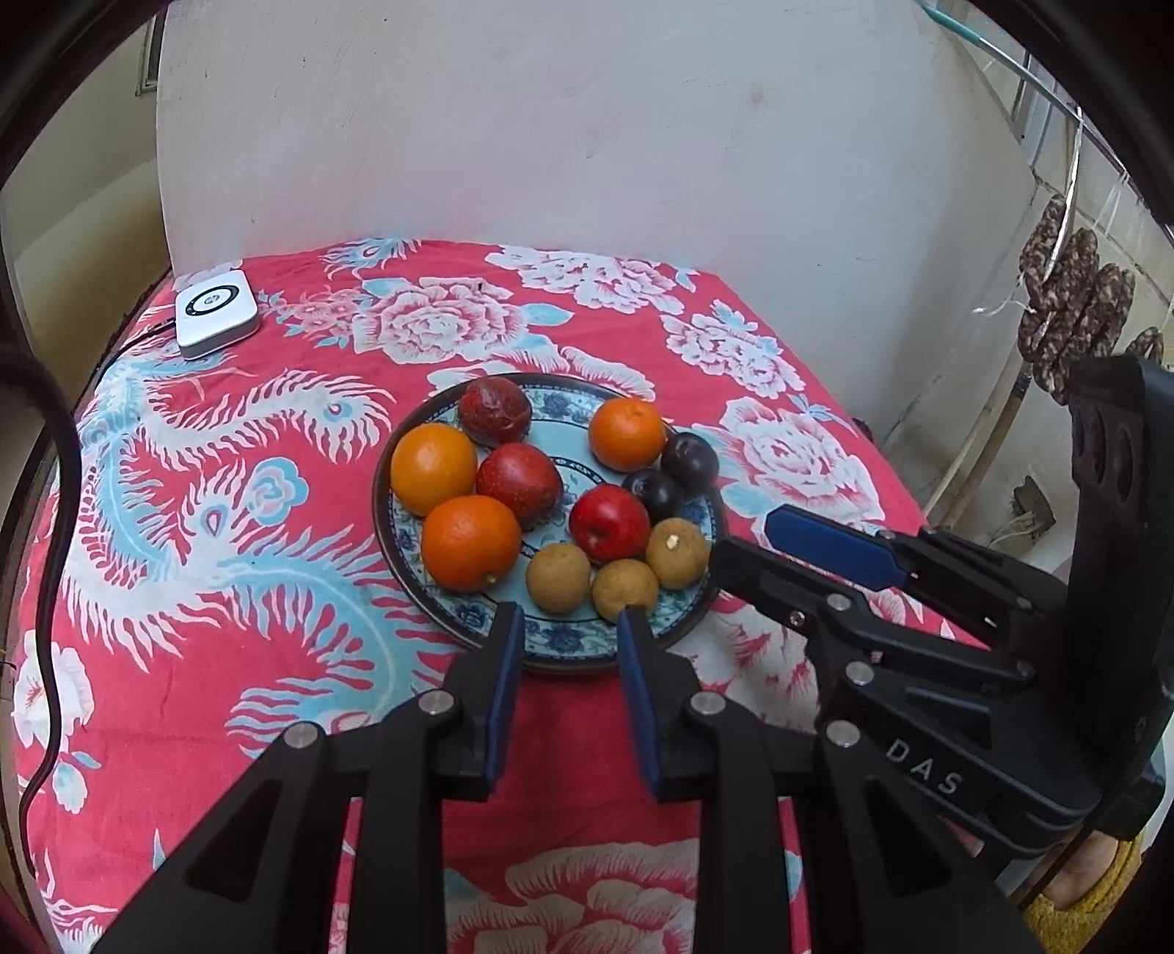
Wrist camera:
Assuming grippers parked at each side edge of the image and the closer one picks things up, will the right gripper pick up the red floral cloth near (x=230, y=601)?
no

Which way should I slide the picture under the crop box to centre the red floral cloth near (x=230, y=601), right or left?
right

